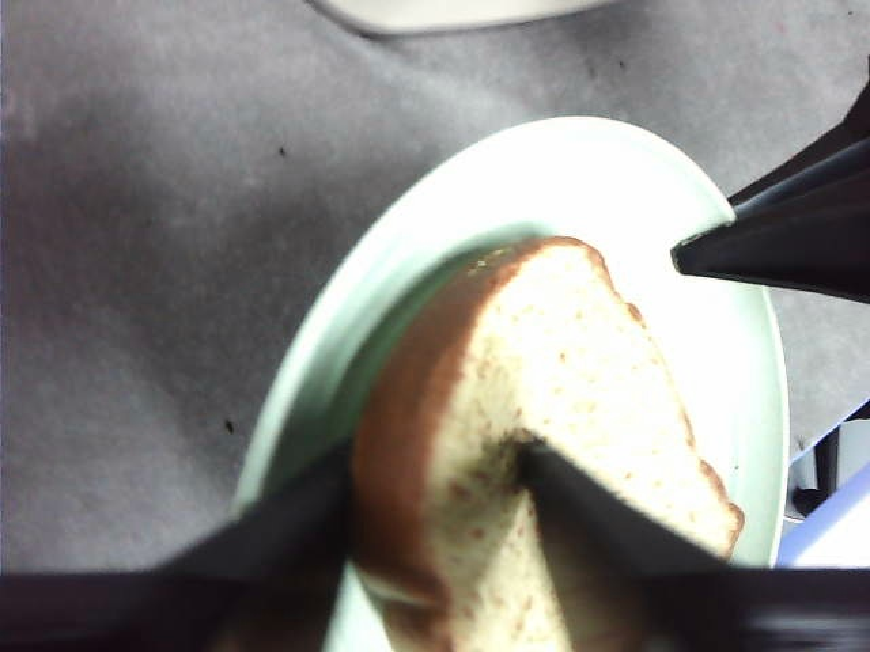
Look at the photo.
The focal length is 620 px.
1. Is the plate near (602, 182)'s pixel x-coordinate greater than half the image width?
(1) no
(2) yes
2
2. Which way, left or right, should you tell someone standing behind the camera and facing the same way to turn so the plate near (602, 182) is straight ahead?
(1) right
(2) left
1
